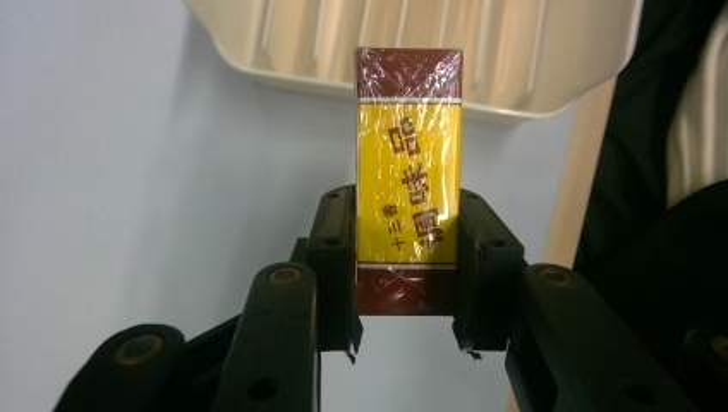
What's the range from the camera to the box @ x=409, y=182? No need to be exact. Tell me briefly.
About 9cm from the camera.
Say the depth of the tray @ x=517, y=59. No need to be exact. Tell me briefly.
Around 27cm.
I'd like the distance from the camera to pixel x=124, y=119. No need to be exact. Tell me briefly.
Roughly 28cm from the viewpoint.
Which one is more distant from the lens: pixel x=19, y=297 or pixel x=395, y=236? Answer in a sentence.
My answer is pixel x=19, y=297.
If I'm looking through this camera, how far away is pixel x=265, y=45? No need to be exact. Answer in a sentence.
Its depth is about 27cm.
In this photo, does pixel x=574, y=163 lie less than 10cm from the point the shot was taken from? (Y/N)
N
Need depth of pixel x=426, y=285 from the camera. No need to be exact. Tell me briefly.
9cm or so.
